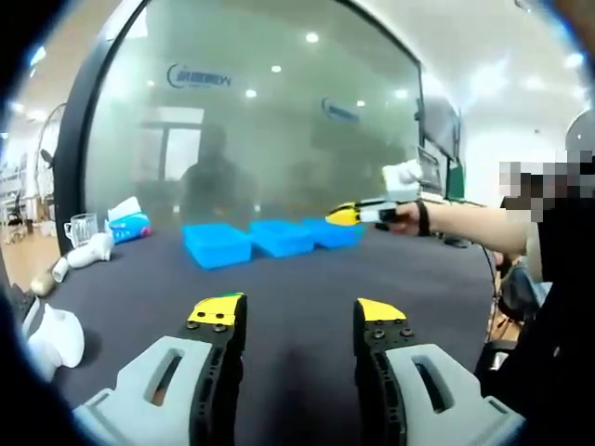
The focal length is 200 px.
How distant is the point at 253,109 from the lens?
613 mm

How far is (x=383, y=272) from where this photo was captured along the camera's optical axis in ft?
1.277

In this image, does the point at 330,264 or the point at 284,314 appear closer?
the point at 284,314

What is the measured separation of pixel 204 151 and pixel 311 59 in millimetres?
642

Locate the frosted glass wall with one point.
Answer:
(280, 121)

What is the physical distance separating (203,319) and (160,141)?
24.81 inches

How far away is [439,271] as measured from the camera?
37.1 cm

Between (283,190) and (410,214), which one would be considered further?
(283,190)

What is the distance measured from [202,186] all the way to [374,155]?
0.844 m

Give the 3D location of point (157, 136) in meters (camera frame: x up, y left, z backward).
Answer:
(0.258, 0.460, -0.454)

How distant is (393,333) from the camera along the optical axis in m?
0.069

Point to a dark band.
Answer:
(425,218)

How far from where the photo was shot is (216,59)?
492mm

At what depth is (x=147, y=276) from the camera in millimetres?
284

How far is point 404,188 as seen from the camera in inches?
12.96

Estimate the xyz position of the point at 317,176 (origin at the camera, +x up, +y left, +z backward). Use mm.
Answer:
(174, -57, -805)

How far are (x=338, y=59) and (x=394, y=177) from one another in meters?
0.842

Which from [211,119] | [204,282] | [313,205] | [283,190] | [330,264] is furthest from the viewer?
[313,205]

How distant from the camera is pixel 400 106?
106.8cm
